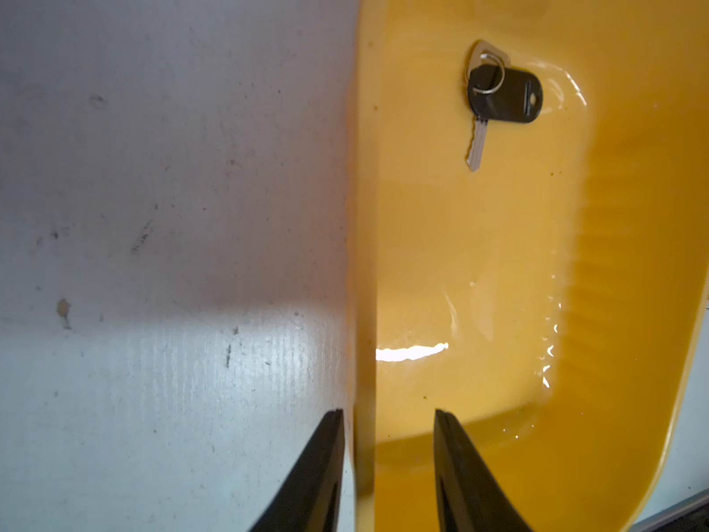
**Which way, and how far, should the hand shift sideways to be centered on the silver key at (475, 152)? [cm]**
4.4 right

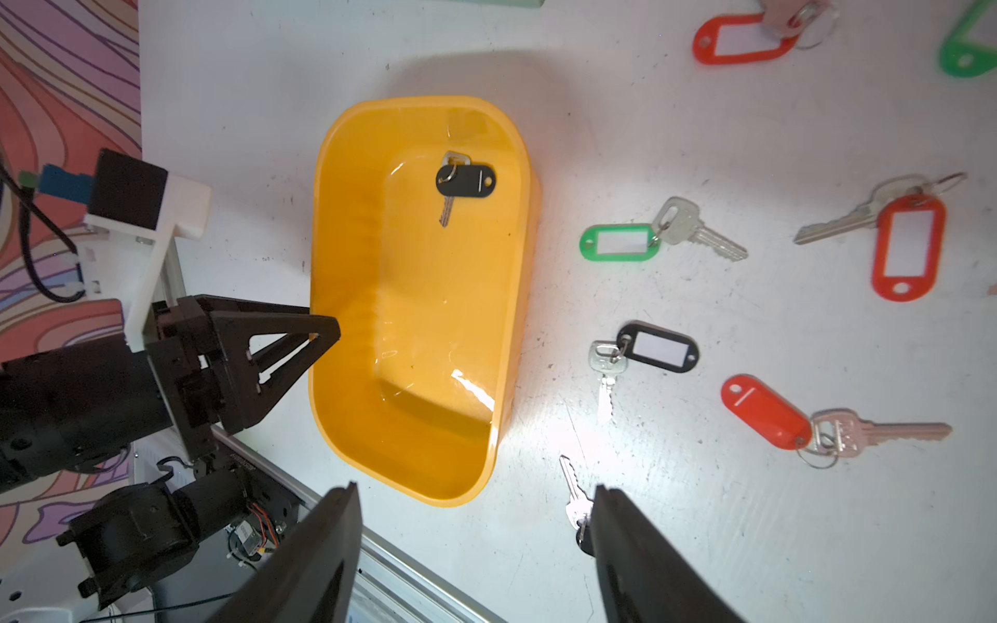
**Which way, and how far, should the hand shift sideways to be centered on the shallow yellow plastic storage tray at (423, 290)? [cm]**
5.2 left

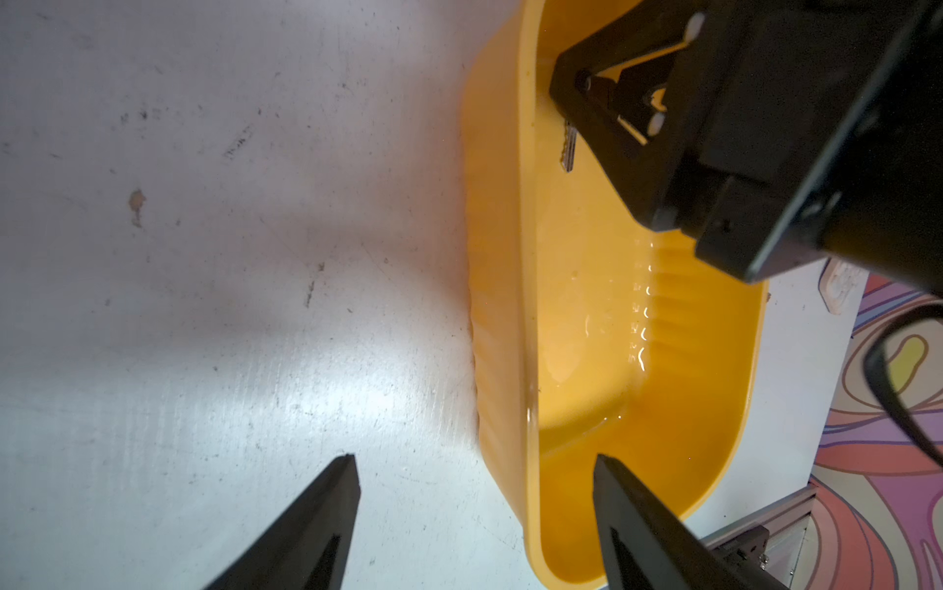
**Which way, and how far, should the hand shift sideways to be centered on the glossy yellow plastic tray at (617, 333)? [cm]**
9.8 right

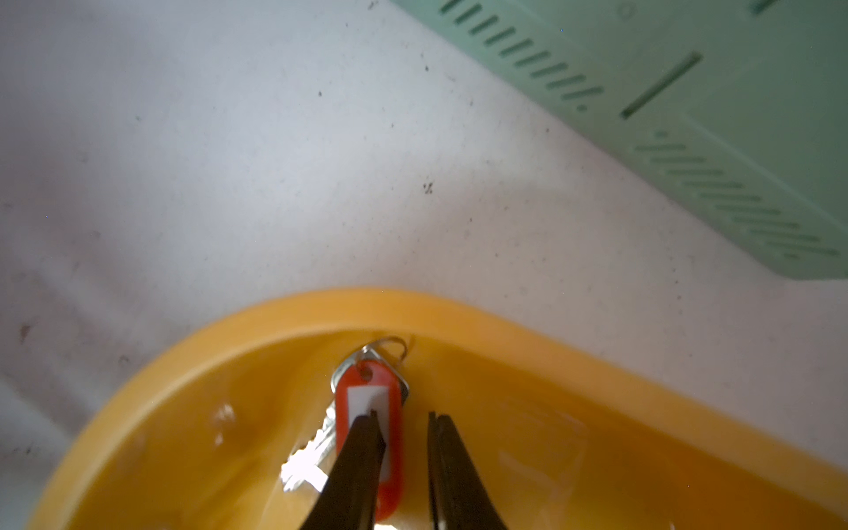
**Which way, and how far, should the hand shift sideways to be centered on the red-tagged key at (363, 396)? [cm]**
1.5 left

